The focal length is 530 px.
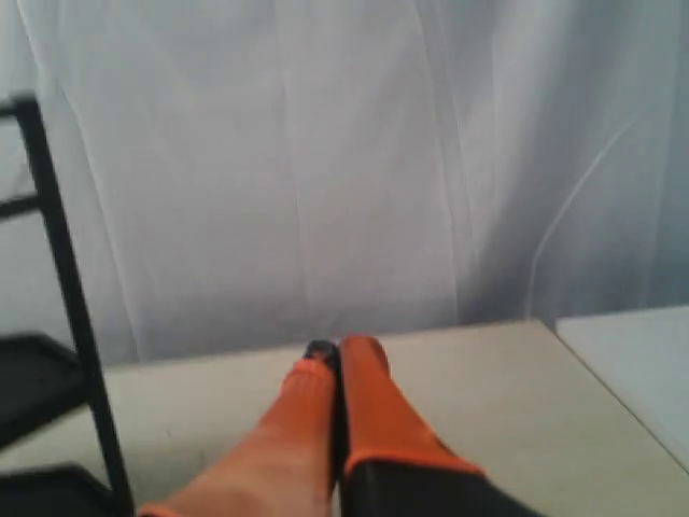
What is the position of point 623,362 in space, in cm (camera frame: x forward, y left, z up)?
(62.3, -32.7, -14.5)

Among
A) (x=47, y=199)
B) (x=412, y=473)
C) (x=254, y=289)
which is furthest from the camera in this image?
(x=254, y=289)

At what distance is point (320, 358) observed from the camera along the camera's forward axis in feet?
0.341

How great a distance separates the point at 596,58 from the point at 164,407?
0.632m

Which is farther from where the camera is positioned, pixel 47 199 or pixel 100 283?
pixel 100 283

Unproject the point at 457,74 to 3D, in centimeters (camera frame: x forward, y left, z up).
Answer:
(61.4, -13.1, 18.7)

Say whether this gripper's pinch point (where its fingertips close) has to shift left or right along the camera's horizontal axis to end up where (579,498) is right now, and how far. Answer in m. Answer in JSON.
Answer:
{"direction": "right", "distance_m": 0.204}

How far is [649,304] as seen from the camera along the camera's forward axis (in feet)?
2.519

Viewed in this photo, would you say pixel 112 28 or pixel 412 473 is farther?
pixel 112 28

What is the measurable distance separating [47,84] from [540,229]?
614mm

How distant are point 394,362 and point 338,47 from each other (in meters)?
0.373

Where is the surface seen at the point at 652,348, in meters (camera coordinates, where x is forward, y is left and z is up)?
(0.646, -0.374, -0.134)

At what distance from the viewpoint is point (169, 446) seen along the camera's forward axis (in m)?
0.539

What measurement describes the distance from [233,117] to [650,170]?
52.5cm

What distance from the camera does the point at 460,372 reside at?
626mm

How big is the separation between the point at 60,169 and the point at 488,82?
0.505 meters

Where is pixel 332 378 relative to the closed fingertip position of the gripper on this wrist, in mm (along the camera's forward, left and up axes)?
(-25, 1, 7)

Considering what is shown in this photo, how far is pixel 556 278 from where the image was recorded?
28.97 inches

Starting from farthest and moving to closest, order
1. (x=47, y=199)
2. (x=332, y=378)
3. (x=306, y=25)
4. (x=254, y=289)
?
(x=254, y=289) → (x=306, y=25) → (x=47, y=199) → (x=332, y=378)

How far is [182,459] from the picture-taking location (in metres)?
0.521

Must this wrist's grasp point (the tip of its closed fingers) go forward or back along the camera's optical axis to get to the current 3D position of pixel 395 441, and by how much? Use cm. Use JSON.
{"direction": "back", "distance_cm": 4.4}

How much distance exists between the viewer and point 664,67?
63.1 centimetres

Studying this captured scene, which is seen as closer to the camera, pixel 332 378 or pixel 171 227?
pixel 332 378

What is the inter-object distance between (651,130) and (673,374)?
29.1 centimetres

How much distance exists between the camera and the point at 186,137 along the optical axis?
616mm

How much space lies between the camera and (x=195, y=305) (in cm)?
70.4

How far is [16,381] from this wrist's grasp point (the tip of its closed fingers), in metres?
0.335
